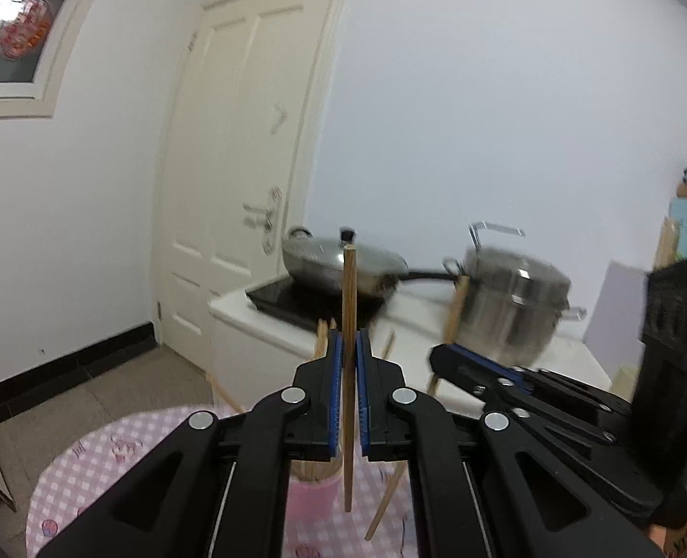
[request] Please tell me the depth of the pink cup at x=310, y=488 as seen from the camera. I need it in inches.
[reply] About 9.4 in.
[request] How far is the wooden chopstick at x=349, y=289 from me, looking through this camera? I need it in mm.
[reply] The wooden chopstick at x=349, y=289 sits about 117 mm away.
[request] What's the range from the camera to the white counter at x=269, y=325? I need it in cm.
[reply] I'd say 61.5 cm.
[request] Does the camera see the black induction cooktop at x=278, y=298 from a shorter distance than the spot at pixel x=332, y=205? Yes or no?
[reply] Yes.
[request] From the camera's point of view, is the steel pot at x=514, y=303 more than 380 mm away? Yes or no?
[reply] Yes.
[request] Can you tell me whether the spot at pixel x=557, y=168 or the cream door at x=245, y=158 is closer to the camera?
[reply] the spot at pixel x=557, y=168
